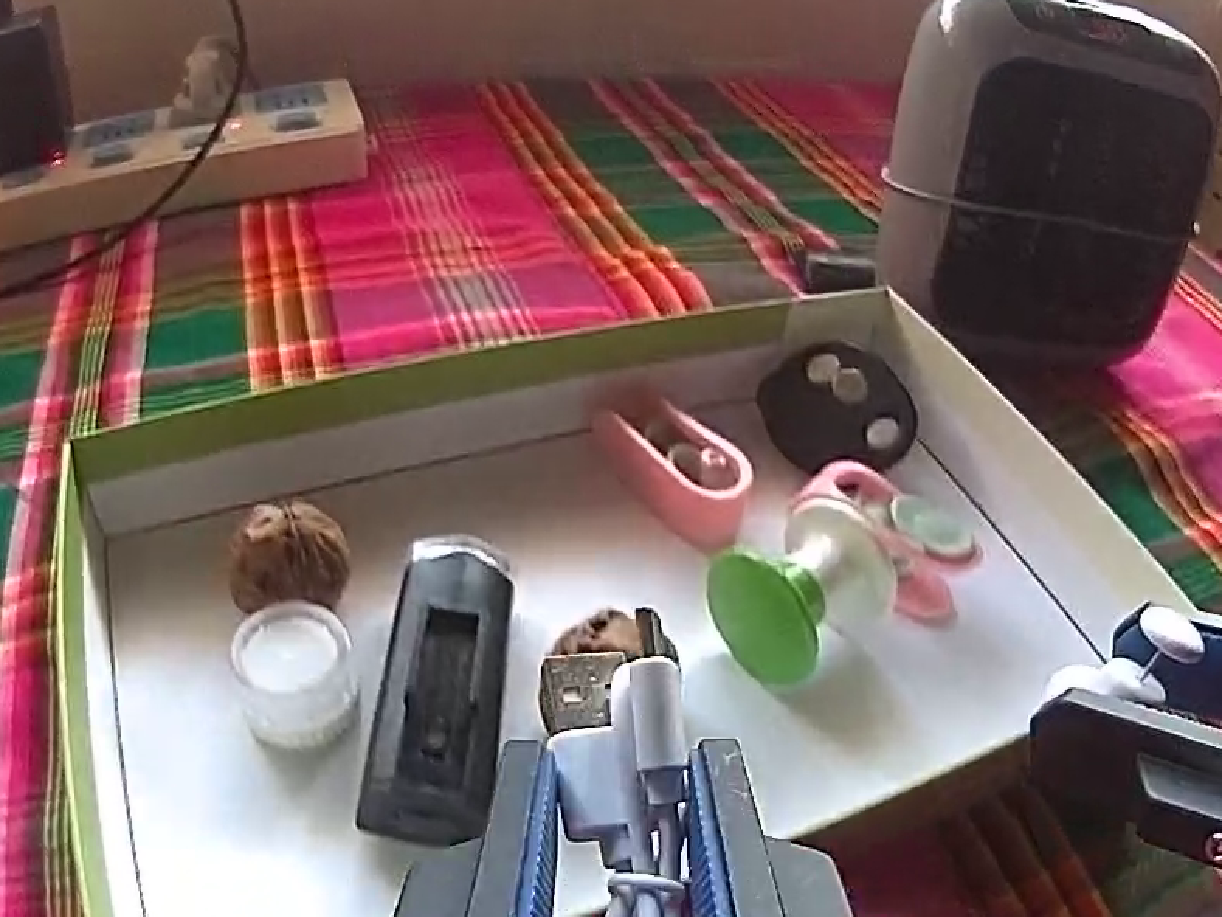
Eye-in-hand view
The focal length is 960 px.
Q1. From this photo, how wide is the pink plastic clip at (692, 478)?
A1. 0.027 m

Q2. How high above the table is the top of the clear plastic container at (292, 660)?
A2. 0.021 m

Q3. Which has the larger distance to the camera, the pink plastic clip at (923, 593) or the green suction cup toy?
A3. The pink plastic clip

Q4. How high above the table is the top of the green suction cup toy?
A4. 0.033 m

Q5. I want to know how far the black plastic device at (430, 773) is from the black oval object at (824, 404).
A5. 0.154 m

